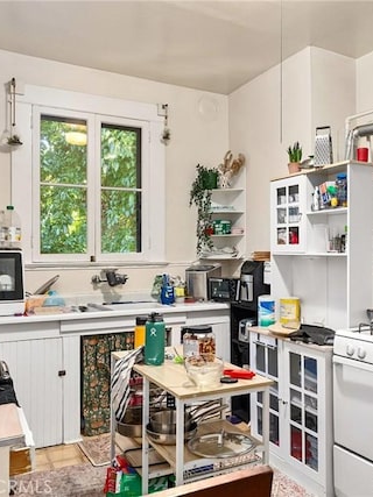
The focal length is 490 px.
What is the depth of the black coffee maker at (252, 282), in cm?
381.0
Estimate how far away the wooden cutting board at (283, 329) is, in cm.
322.3
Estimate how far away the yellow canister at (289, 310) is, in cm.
334.6
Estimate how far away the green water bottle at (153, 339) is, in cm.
227.1
